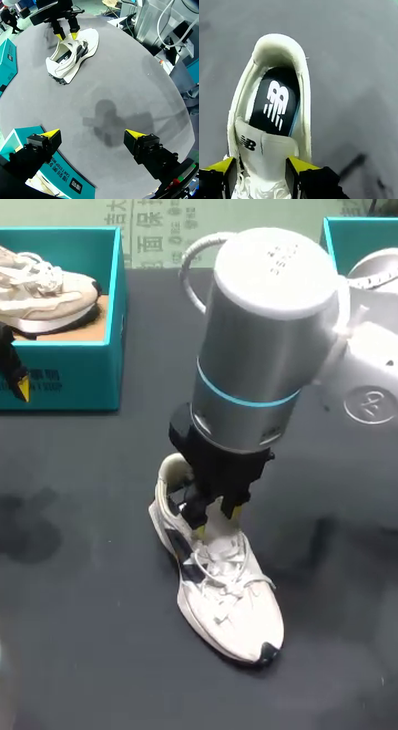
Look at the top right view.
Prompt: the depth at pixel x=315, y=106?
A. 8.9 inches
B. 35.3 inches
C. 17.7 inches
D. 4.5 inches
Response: A.

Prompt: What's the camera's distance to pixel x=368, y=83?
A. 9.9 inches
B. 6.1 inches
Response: A.

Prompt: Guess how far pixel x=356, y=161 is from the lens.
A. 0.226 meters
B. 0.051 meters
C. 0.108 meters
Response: A.

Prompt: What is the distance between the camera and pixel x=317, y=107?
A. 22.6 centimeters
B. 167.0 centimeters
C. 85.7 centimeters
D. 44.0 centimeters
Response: A.

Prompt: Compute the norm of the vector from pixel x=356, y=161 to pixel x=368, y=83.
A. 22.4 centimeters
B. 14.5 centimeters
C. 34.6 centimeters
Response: B.

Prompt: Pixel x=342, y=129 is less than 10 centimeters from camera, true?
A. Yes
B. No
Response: B.

